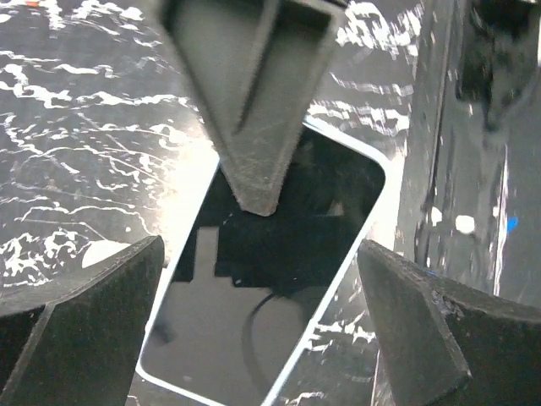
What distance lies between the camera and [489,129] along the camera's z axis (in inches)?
13.17

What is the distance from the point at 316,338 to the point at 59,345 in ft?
0.949

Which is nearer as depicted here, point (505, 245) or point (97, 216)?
point (505, 245)

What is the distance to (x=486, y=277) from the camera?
0.313 metres

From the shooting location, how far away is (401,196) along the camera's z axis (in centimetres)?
34.0

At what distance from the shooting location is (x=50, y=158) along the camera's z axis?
0.414 meters

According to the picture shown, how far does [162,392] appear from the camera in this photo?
0.342 meters

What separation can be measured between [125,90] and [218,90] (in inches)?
13.54

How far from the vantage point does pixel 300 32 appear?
11.4cm

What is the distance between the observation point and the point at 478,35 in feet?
1.144

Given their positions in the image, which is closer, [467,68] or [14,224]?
[467,68]

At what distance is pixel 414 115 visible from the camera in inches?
13.77

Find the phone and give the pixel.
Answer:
(254, 314)

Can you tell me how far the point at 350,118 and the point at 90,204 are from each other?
0.318 m

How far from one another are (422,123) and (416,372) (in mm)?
313

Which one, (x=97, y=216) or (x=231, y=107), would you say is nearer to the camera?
(x=231, y=107)

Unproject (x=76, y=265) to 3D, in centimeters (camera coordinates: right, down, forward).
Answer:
(-21.9, 6.9, 38.3)

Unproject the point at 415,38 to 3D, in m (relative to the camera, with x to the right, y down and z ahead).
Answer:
(0.167, -0.185, 0.363)
